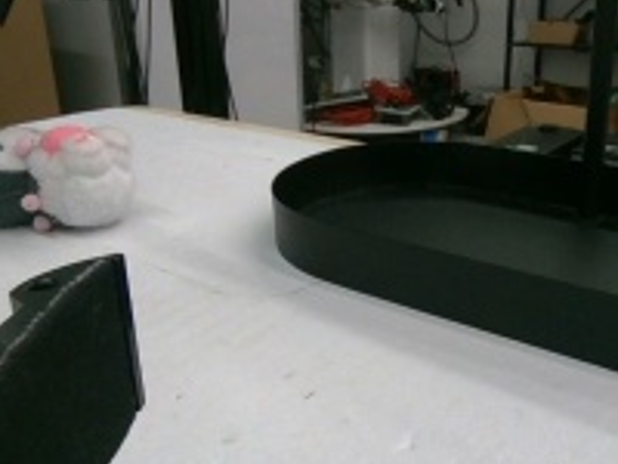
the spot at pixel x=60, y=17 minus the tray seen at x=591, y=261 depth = 207.7 cm
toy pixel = x=13, y=177
